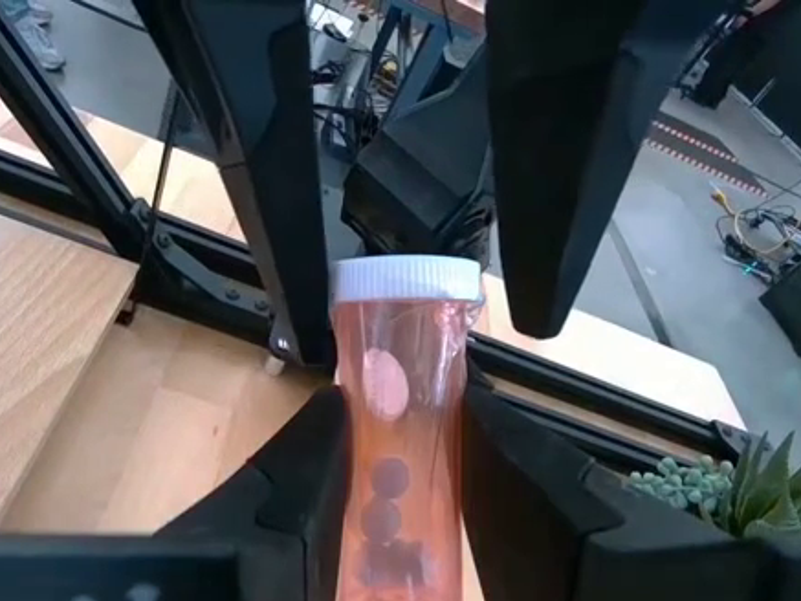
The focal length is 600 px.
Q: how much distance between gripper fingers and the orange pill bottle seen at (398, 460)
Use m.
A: 0.016
